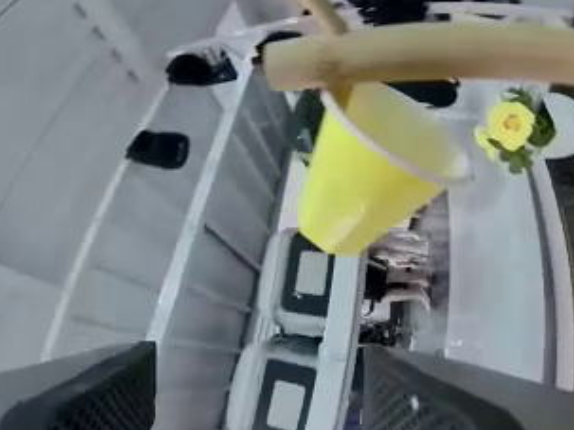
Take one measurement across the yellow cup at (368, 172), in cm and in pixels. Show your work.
Actual size: about 5.7 cm
Edges: (326, 114), (402, 218)
Apparent size = sqrt((402 - 326)^2 + (218 - 114)^2) = 129 px
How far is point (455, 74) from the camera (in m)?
0.086
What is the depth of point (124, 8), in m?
2.076
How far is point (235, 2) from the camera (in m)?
3.485
